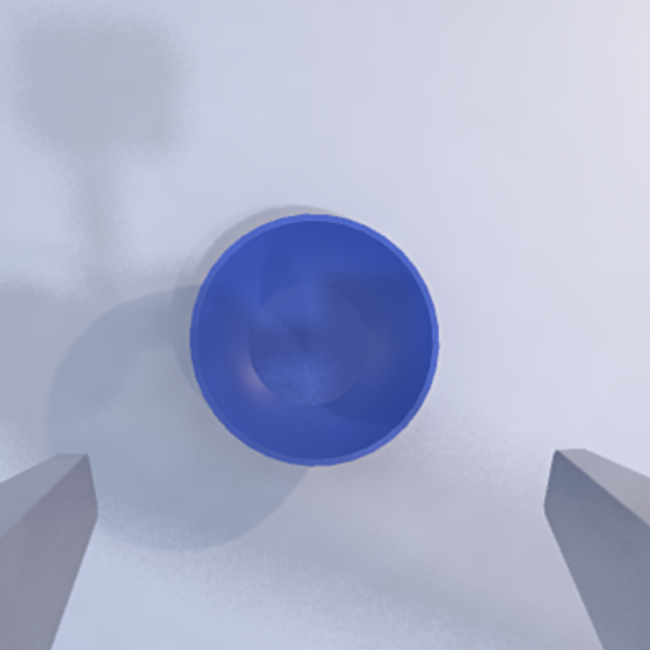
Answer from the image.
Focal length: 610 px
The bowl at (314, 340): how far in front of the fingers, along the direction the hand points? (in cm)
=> 15.3 cm
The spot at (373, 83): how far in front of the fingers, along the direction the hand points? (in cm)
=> 21.2 cm
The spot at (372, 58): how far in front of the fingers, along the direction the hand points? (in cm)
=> 21.7 cm
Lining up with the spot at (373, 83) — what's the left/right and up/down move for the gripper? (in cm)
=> 3.1 cm to the right, 9.0 cm up
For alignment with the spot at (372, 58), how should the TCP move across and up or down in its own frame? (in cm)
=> 3.0 cm to the right, 10.1 cm up
